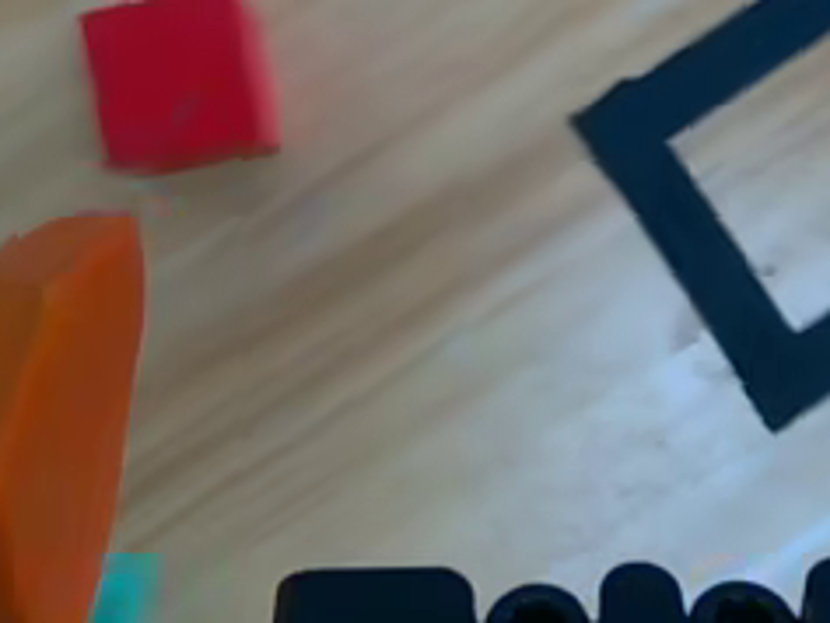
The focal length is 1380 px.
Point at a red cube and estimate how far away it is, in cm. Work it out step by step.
Position in the image: (180, 75)
Opposite edges: (95, 98), (267, 64)
Apparent size = sqrt((267 - 95)**2 + (98 - 64)**2) = 175 px
Actual size ~ 4.2 cm
Depth = focal length * actual size / apparent size = 1380 * 4.2 / 175 = 33.1 cm
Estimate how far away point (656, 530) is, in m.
0.375
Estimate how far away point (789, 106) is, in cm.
38.0
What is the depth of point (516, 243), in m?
0.377
